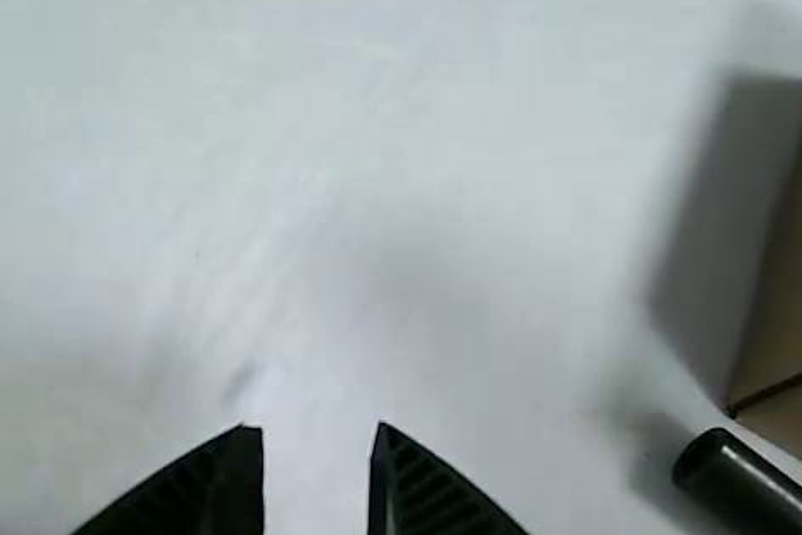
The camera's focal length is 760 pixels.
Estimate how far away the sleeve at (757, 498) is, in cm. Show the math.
Physical size ≈ 1.8 cm
Edge pixels: (734, 530), (779, 470)
Size in pixels = √((779 − 734)² + (530 − 470)²) = 75 px
Distance from the camera = focal length × physical size / size in pixels = 760 × 1.8 / 75 = 18.2 cm
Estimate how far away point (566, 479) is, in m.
0.190
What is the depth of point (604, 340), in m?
0.209
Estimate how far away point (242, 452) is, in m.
0.126
